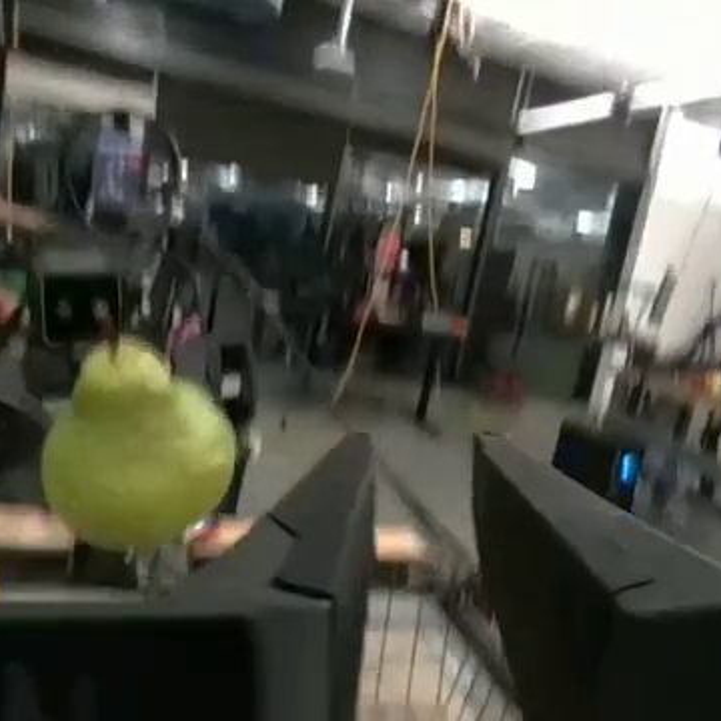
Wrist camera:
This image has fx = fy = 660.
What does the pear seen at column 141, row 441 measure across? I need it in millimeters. 70 mm
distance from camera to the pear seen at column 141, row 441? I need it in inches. 9.9 in
